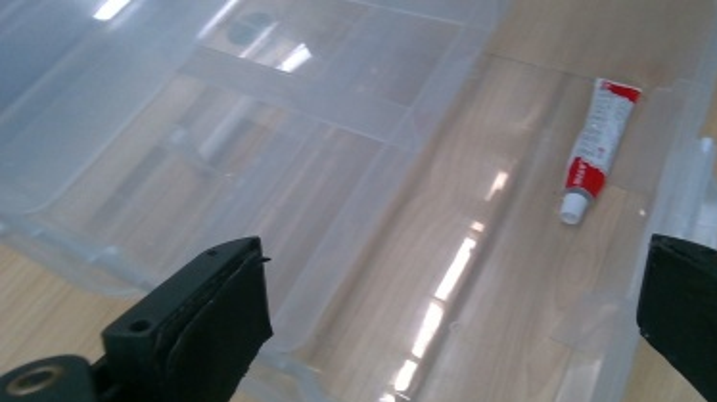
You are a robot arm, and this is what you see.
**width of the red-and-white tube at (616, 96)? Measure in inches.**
roughly 1.1 inches

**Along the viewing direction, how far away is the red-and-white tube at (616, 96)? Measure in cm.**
It's roughly 31.4 centimetres from the lens.

